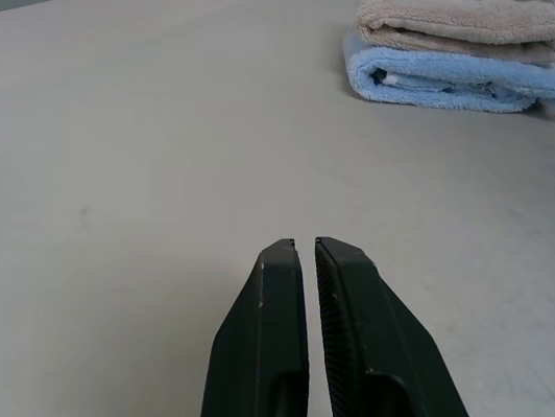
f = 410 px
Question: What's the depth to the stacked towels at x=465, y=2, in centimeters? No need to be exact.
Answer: 30 centimeters

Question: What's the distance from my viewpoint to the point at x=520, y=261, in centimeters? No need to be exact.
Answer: 20 centimeters

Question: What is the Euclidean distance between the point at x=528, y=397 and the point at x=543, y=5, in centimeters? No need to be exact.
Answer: 27 centimeters

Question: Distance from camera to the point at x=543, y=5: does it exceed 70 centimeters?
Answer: no

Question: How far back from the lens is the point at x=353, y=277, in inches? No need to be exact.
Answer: 3 inches

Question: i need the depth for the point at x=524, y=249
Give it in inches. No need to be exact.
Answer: 8 inches

